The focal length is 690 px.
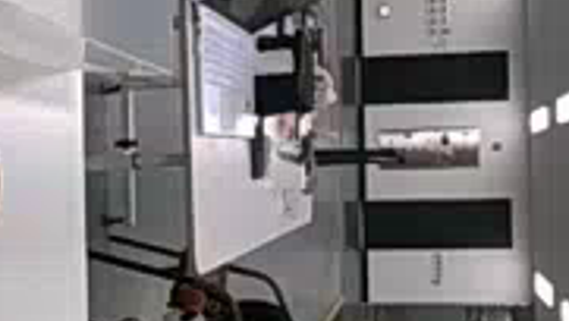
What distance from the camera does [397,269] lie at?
7306mm

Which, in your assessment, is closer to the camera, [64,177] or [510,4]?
[64,177]

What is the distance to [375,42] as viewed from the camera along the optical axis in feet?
22.647

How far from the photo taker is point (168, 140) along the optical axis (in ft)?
9.527

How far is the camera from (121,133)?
249.1cm

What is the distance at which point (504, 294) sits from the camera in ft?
23.657

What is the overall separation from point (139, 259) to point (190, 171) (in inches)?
59.37

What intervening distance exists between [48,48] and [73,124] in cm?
11.9

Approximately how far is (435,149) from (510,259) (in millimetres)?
1457

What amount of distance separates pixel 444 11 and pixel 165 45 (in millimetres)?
6571

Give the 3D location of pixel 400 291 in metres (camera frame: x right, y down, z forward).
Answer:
(1.274, 1.418, 7.344)

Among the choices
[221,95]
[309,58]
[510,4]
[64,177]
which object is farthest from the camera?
[510,4]

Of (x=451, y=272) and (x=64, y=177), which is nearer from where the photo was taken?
(x=64, y=177)

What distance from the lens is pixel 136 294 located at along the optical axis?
107.81 inches

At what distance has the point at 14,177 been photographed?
0.527 meters

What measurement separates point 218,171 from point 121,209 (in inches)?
47.24

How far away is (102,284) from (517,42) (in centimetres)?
546.5

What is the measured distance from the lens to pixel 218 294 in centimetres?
179.8

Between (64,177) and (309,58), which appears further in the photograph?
(309,58)

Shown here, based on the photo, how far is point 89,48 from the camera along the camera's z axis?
0.497 meters

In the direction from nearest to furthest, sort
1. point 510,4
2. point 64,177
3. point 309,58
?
point 64,177
point 309,58
point 510,4

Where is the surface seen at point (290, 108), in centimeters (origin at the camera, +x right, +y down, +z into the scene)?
(1.8, -12.2, 161.8)

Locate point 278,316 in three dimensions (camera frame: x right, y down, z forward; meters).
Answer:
(-0.013, 0.404, 1.777)
